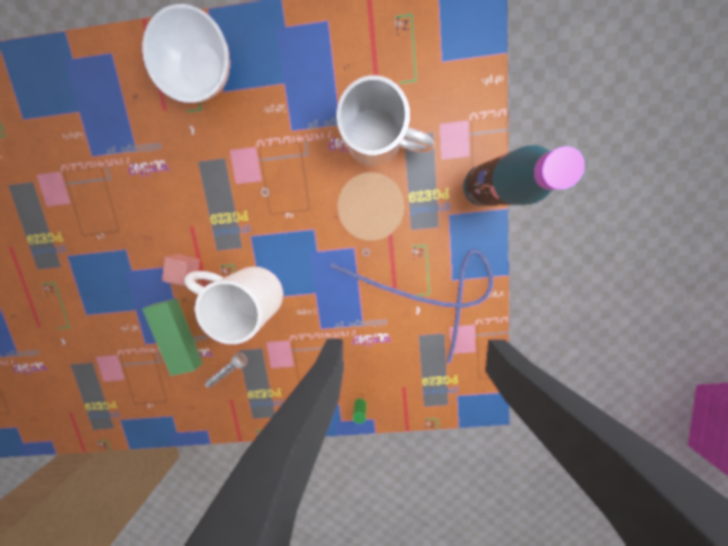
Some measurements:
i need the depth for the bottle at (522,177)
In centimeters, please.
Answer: 25.3 cm
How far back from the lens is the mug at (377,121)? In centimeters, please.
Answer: 37.5 cm
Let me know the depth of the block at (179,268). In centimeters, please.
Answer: 39.8 cm
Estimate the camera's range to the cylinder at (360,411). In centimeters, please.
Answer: 43.4 cm
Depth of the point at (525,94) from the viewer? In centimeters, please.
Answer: 106.8 cm
